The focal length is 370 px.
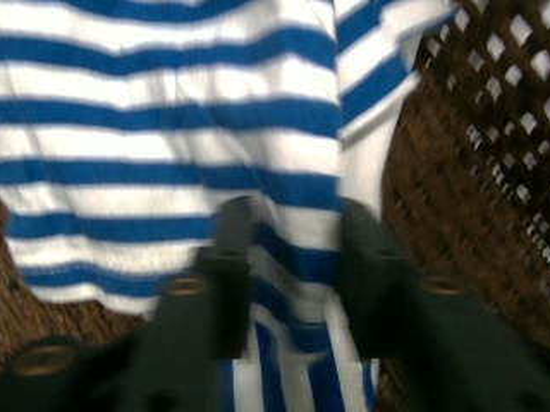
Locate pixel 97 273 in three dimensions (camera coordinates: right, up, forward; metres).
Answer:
(-0.055, -0.021, 0.111)

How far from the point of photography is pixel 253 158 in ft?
0.30

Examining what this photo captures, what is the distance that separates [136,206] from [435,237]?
0.376 feet

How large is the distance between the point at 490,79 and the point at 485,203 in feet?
0.17

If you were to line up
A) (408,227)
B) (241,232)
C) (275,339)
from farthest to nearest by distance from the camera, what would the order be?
1. (408,227)
2. (275,339)
3. (241,232)

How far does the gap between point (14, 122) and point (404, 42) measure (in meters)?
0.11

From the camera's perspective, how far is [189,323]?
0.195 ft

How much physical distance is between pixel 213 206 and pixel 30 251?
5.7 centimetres

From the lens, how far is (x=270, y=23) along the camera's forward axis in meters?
0.09

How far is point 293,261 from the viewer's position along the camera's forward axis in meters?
0.09

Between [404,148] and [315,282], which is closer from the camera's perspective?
[315,282]

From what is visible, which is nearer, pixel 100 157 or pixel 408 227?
pixel 100 157

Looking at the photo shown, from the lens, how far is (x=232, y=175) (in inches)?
3.81

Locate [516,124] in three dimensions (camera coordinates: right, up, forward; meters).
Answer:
(0.079, 0.027, 0.127)

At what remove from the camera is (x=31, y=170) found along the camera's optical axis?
0.318ft

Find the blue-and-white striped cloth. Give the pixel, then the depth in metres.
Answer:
(162, 146), 0.100 metres

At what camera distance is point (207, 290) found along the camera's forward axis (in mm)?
67

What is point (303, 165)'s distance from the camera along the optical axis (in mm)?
87
